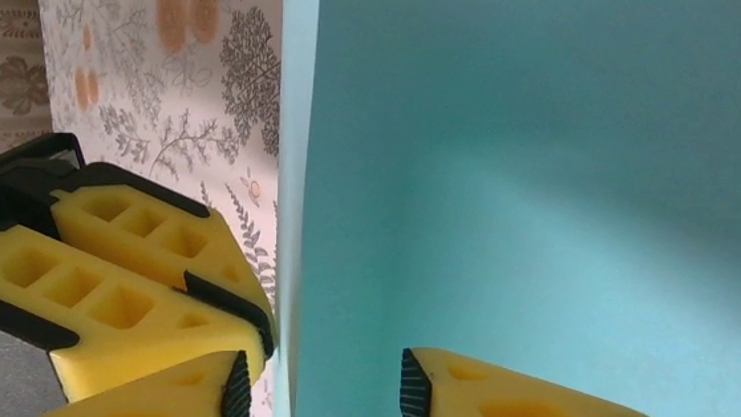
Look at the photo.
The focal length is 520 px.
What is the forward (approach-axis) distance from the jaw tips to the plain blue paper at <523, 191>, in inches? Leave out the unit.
1.8
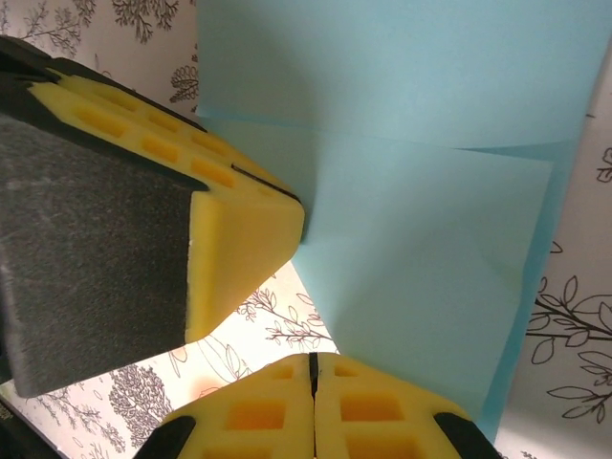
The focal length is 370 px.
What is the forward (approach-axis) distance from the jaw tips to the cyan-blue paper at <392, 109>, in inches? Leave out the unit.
0.7
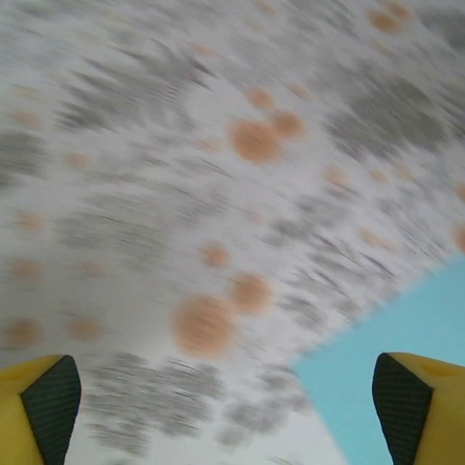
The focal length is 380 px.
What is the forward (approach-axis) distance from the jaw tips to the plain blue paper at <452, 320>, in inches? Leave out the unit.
6.7
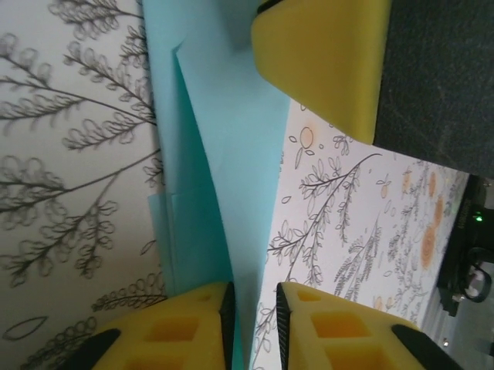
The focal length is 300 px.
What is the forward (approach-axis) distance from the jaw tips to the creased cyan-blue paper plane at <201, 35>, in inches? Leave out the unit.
1.0
